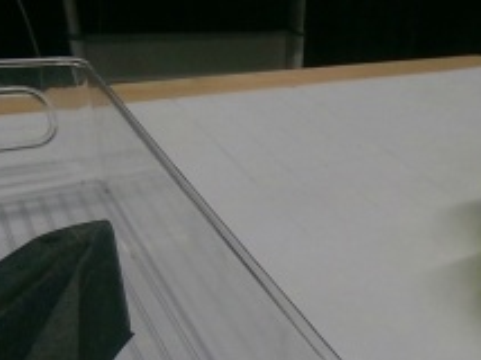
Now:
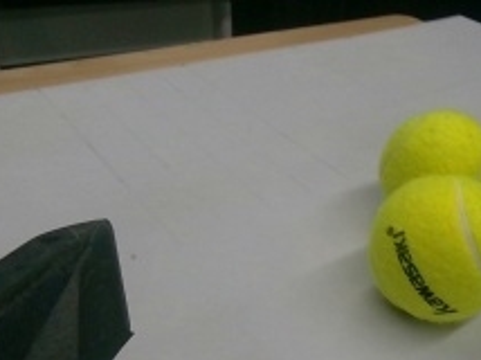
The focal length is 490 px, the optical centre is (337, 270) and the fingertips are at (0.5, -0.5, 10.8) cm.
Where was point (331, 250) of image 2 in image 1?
[445, 255]
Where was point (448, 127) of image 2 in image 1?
out of view
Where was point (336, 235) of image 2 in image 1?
[447, 242]
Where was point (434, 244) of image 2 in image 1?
out of view
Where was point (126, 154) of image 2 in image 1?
[253, 157]
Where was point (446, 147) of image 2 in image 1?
out of view
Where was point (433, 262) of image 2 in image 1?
out of view
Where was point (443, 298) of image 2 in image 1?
out of view
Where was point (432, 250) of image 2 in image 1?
out of view
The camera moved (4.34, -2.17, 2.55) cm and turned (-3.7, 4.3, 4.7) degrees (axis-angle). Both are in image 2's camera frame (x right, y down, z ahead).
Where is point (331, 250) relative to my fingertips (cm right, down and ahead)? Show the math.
In image 1: (445, 255)
Lens distortion: small
With the camera's turn undone = (445, 255) rotated by (3.7, -4.3, -4.7) degrees = (405, 216)
Disparity in x = 405 - 331 = 74 px
Pixels from centre = 405 - 337 = 68 px
Depth = (focal length * move right - pixels from centre * move ahead) / disparity = (490 * 4.34 - 68 * 2.55) / 74 = (2126.6 - 173.4) / 74 = 1953.2 / 74 = 26.4 cm
Right of the camera = (x - centre x) * depth / focal length = (331 - 337) * 26.4 / 490 = -0.3 cm
Down from the camera = (y - centre y) * depth / focal length = (250 - 270) * 26.4 / 490 = -1.1 cm
From the fingertips = (right, down, depth) - fingertips = (-0.3, -1.1, 26.4) - (0.5, -0.5, 10.8) = (-0.8, -0.6, 15.6) cm
Between the fingers? no
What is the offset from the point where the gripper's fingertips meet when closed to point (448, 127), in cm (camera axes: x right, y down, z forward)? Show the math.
In image 1: out of view, so can't triangulate
Estimated depth ≈ 25.5 cm
Right of the camera = (x - centre x) * depth / focal length = (448 - 337) * 25.5 / 490 = 5.8 cm
Down from the camera = (y - centre y) * depth / focal length = (127 - 270) * 25.5 / 490 = -7.4 cm
From the fingertips = (right, down, depth) - fingertips = (5.8, -7.4, 25.5) - (0.5, -0.5, 10.8) = (5.3, -6.9, 14.7) cm
Between the fingers? no
